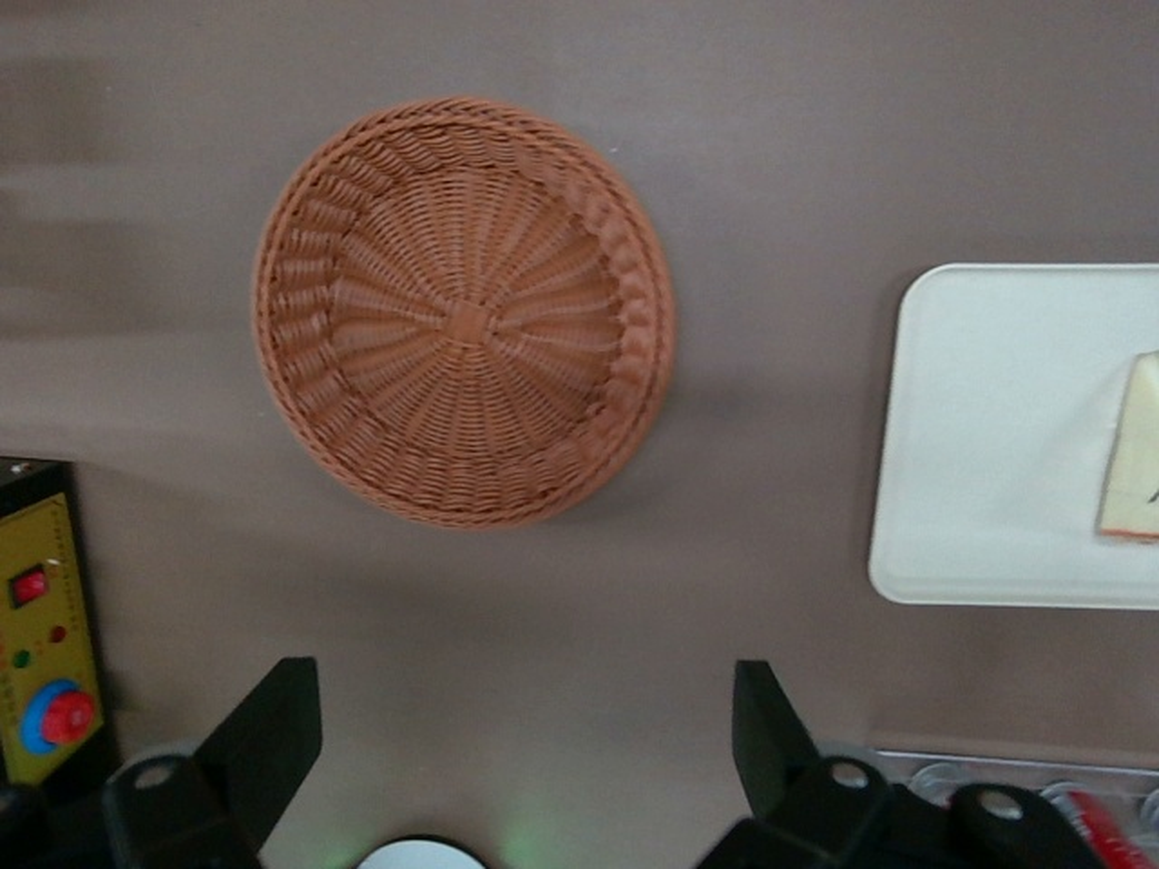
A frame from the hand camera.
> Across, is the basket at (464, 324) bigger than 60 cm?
Nope.
